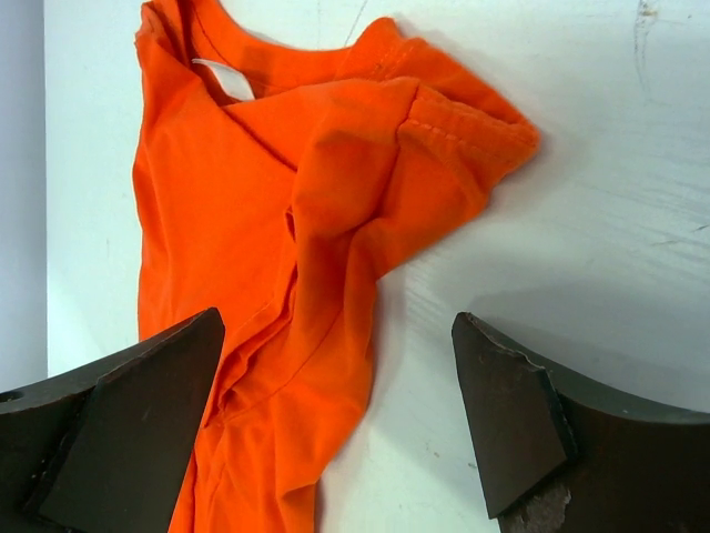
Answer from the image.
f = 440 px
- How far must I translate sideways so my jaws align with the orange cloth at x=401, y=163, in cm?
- Right by 2.1 centimetres
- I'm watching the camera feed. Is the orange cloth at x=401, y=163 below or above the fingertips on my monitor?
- Above
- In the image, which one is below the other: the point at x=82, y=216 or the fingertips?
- The fingertips
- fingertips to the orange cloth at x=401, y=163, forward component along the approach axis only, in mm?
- 36 millimetres
